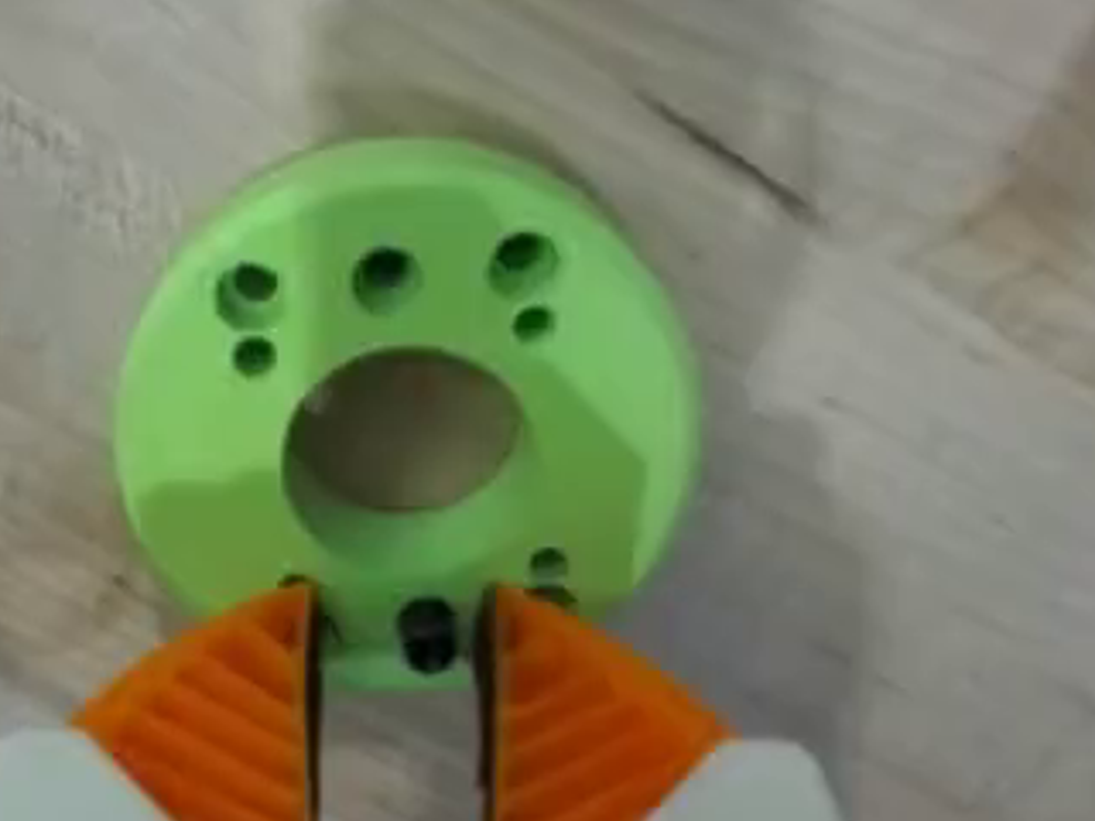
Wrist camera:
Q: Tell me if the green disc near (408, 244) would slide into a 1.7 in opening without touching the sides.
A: Nope.
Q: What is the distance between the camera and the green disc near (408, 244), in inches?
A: Around 6.7 in.
